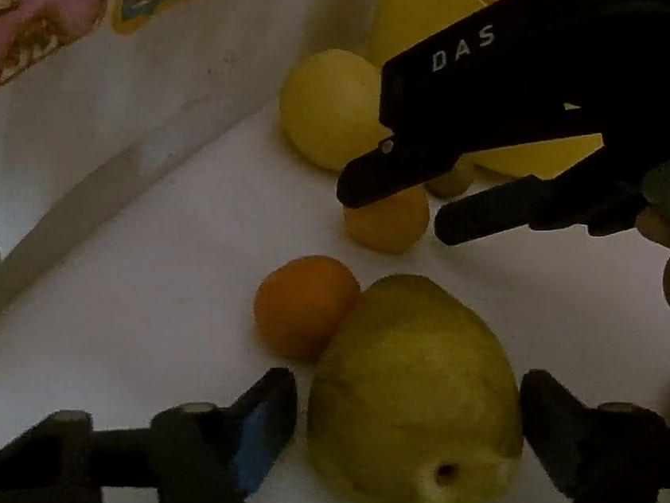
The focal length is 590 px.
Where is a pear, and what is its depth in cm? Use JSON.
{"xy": [416, 398], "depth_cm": 12.7}
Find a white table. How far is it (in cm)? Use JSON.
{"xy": [125, 323], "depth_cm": 16.1}
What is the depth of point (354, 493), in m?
0.128
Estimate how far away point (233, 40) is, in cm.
22.4
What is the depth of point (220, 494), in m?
0.074
